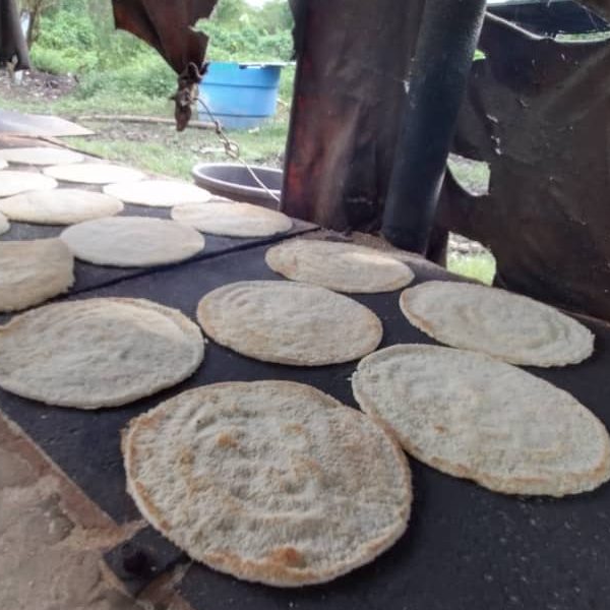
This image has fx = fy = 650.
Please tell me how long the round flatbread at [267, 480] is. (Unit: inches) Round it.
Answer:
11 inches.
Find the distance between the round flatbread at [267, 480] and the camera. (Unit: inches) Round it.
Answer:
Around 24 inches.
